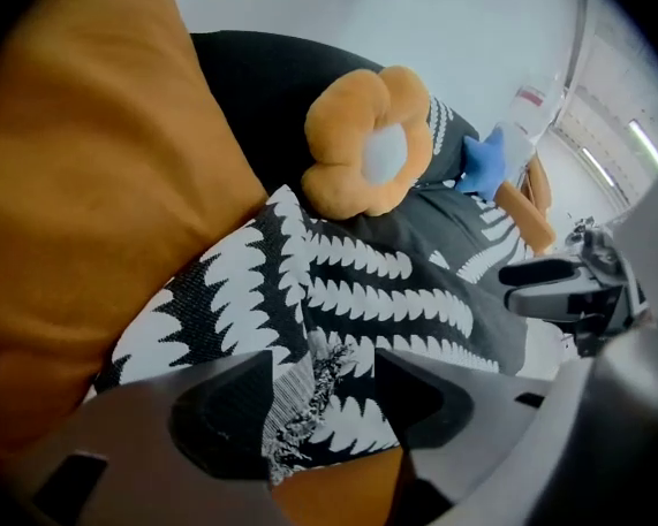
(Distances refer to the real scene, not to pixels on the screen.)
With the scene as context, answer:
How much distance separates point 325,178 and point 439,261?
0.260 m

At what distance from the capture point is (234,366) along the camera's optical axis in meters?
0.065

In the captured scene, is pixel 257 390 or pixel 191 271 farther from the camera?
pixel 191 271

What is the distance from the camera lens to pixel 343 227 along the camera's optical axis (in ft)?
1.043

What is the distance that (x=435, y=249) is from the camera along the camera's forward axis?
1.099ft

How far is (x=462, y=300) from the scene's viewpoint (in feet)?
0.670

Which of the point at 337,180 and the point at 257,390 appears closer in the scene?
the point at 257,390

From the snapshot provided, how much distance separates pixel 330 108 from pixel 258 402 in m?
0.290

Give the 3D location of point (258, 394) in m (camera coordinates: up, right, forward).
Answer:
(-0.067, -0.035, 0.072)

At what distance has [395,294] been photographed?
0.669 ft

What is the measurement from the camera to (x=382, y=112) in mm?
198

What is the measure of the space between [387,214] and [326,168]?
0.636 ft

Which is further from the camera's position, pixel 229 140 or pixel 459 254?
pixel 459 254

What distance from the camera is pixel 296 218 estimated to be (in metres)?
0.164

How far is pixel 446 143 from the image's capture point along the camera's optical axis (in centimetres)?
44.4

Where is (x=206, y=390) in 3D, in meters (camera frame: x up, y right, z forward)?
(-0.046, -0.043, 0.045)

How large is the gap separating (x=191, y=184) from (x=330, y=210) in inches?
8.57

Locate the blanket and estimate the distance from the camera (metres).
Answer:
(387,284), 0.214 metres
